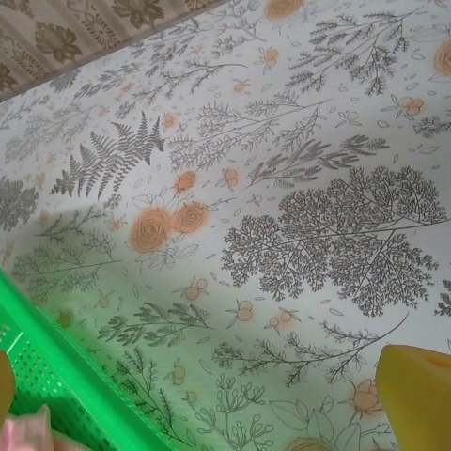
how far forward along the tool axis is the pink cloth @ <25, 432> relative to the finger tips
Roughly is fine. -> Close to 0.12 m.
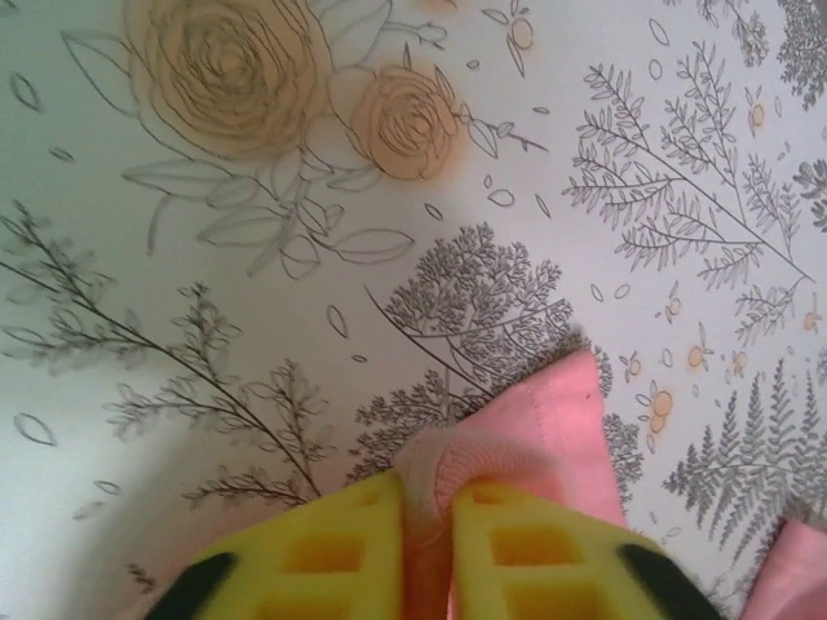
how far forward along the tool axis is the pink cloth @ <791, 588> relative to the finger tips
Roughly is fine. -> Close to 0.11 m.
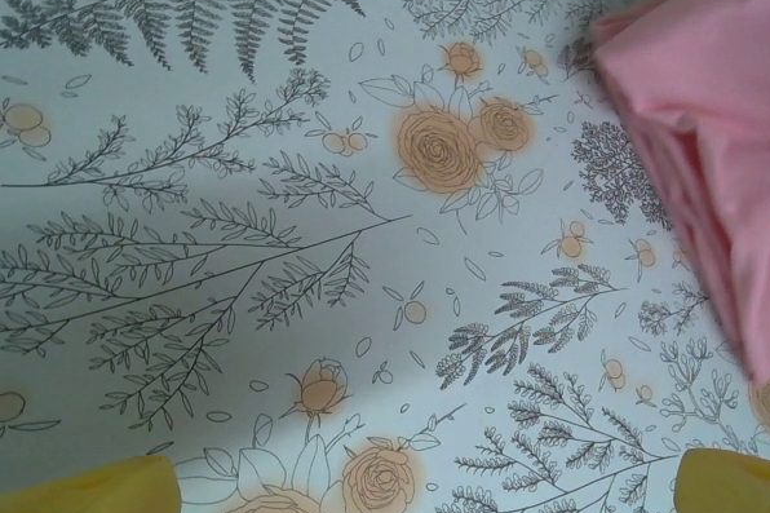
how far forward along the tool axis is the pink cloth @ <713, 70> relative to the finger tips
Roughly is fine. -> Close to 0.20 m.
